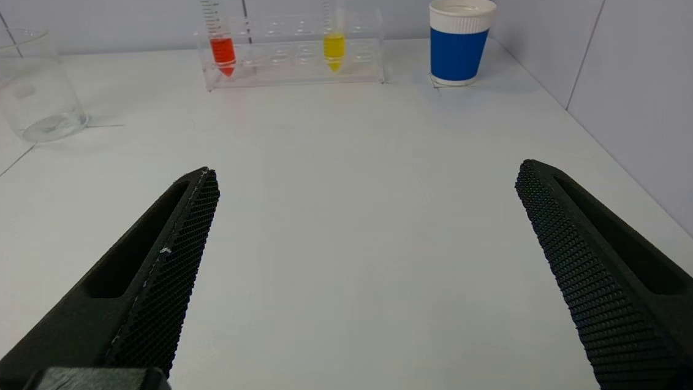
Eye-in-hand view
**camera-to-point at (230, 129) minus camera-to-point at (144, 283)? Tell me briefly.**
By about 36.6 cm.

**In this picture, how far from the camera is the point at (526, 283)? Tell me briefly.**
I'd estimate 26.7 cm.

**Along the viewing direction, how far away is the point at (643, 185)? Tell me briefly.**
34.2 cm from the camera.

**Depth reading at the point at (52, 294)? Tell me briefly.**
Around 26.9 cm.

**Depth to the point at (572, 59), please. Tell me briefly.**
I'd estimate 43.7 cm.

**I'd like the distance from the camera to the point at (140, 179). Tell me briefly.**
It's roughly 37.2 cm from the lens.

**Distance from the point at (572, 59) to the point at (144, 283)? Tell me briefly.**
The distance is about 48.8 cm.

